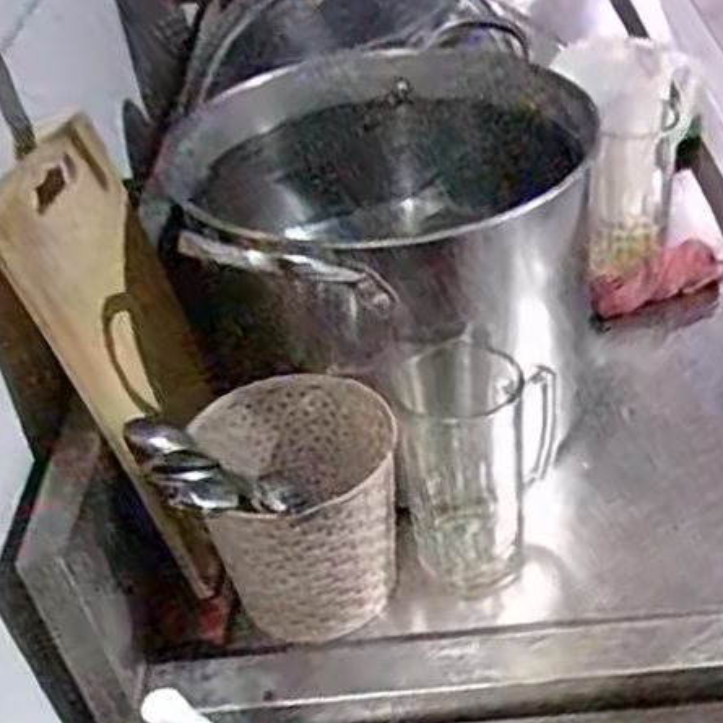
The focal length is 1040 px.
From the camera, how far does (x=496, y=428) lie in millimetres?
750

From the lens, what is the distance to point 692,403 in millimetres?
937

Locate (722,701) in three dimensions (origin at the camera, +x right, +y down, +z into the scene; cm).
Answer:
(23.4, 22.0, 64.0)

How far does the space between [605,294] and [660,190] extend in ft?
0.482

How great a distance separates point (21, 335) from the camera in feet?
2.175

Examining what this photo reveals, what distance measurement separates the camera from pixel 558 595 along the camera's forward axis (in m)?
0.725

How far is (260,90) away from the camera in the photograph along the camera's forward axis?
914 millimetres

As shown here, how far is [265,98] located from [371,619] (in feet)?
1.499

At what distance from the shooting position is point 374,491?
664 mm

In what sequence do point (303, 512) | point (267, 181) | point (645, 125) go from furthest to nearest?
point (645, 125) > point (267, 181) > point (303, 512)

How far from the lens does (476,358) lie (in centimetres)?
72.5

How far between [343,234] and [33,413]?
1.113ft

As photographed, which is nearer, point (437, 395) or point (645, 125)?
point (437, 395)

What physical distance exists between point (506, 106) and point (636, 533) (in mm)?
408

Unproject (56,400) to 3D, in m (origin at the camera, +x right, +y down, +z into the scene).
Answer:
(-0.187, 0.025, 0.665)

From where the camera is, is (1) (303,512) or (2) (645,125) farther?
(2) (645,125)

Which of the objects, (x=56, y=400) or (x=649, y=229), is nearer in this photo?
(x=56, y=400)

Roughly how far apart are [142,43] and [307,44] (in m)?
0.158

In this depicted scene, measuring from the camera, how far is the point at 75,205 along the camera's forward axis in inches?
28.21

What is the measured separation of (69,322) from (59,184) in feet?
0.288

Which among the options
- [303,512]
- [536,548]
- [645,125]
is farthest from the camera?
[645,125]

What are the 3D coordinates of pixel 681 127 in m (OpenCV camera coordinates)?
(0.325, -0.237, 1.052)

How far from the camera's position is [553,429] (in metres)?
0.765
